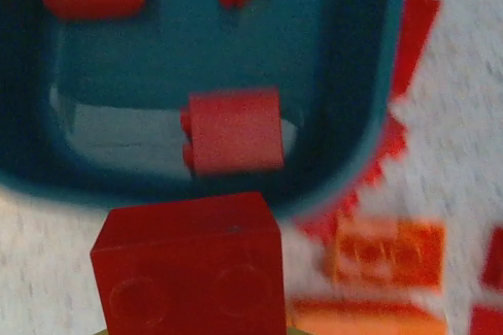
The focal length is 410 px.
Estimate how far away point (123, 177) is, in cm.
20.3
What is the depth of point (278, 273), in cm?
6.4
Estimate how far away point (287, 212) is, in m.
0.14
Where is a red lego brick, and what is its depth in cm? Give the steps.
Pixel: (189, 269)
Edge pixels: (103, 309), (282, 288)
Size in the image = sqrt((282 - 103)**2 + (309 - 288)**2) = 180 px
Physical size ~ 2.9 cm
Depth = focal length * physical size / size in the image = 410 * 2.9 / 180 = 6.6 cm
